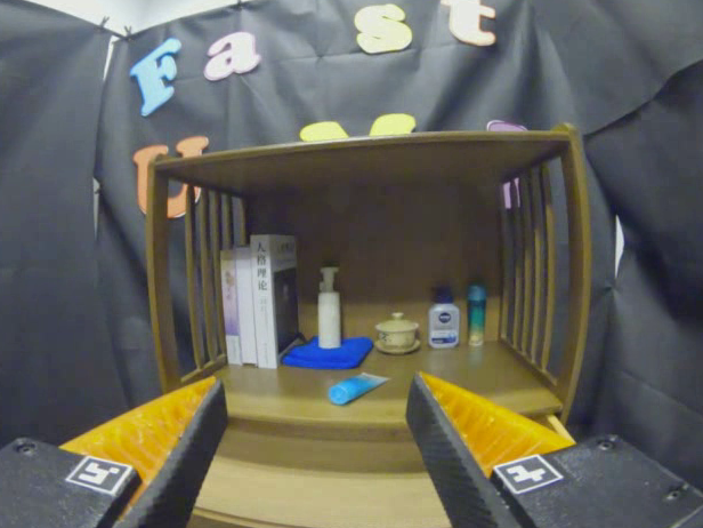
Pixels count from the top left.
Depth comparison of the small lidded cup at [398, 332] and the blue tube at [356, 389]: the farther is the small lidded cup.
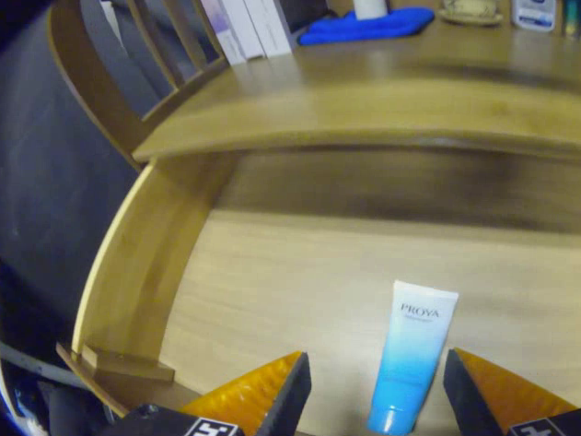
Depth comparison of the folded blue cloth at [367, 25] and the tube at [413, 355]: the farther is the folded blue cloth.
